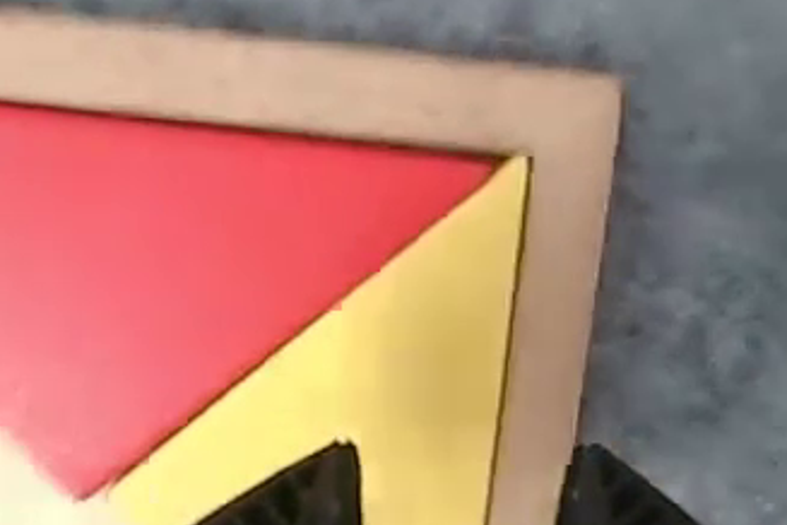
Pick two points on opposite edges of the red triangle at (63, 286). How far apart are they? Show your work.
Actual size ≈ 4.4 cm
Opposite edges: (44, 467), (83, 115)
Size in pixels = √((83 - 44)² + (467 - 115)²) = 354 px
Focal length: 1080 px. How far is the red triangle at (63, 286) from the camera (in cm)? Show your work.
Depth = focal length × actual size / size in pixels = 1080 × 4.4 / 354 = 13.4 cm
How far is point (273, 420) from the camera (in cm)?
13.6
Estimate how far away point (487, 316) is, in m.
0.13
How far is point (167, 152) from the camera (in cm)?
12.8
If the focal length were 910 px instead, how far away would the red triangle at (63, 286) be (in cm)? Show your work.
Depth = focal length × actual size / size in pixels = 910 × 4.4 / 354 = 11.3 cm
